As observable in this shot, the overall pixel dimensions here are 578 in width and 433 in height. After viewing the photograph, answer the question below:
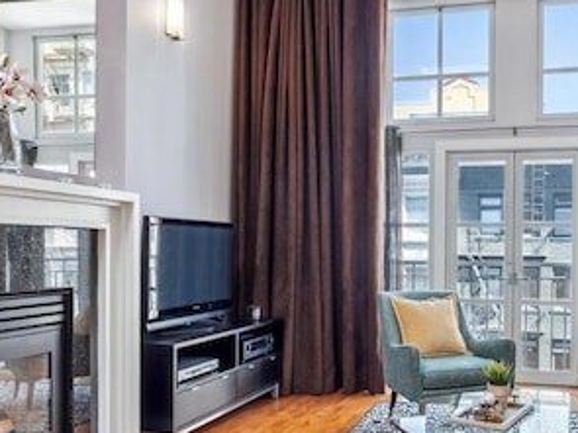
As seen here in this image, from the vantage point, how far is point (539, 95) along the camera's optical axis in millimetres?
4508

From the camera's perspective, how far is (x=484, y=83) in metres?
4.72

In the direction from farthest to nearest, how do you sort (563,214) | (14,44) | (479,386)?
(563,214)
(479,386)
(14,44)

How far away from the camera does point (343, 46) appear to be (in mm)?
4643

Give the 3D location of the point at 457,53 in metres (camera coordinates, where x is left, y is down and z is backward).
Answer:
(-1.40, -1.34, -4.83)

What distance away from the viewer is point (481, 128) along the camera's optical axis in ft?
15.3

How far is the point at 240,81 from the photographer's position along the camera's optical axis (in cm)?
496

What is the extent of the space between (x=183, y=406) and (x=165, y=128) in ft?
5.68

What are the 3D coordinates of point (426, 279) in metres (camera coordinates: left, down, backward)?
(-1.14, 0.52, -4.80)

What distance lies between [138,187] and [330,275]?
1.56 m

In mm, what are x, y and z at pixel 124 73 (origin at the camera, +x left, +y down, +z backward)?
(874, -783, -3583)

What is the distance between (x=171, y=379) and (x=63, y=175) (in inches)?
47.4

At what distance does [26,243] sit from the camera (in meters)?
2.82

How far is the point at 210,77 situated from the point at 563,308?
3222 mm

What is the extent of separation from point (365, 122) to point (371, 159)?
0.30 m

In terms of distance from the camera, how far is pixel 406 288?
489 centimetres

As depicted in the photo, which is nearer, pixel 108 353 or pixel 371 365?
pixel 108 353

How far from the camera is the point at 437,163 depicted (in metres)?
4.76

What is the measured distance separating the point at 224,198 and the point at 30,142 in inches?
80.0

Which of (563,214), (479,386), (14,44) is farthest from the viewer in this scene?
(563,214)

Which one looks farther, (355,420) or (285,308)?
(285,308)

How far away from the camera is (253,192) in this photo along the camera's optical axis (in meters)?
4.86

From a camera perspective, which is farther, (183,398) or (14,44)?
(183,398)
